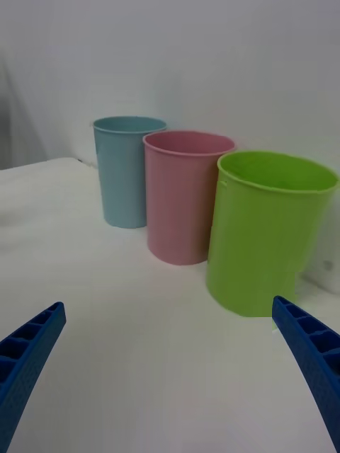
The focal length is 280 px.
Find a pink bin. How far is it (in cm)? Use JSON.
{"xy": [185, 198], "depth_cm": 47.5}
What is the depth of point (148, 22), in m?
0.588
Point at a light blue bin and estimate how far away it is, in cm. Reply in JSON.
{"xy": [126, 173], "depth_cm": 58.3}
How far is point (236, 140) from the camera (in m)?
0.540
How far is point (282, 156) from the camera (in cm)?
45.3
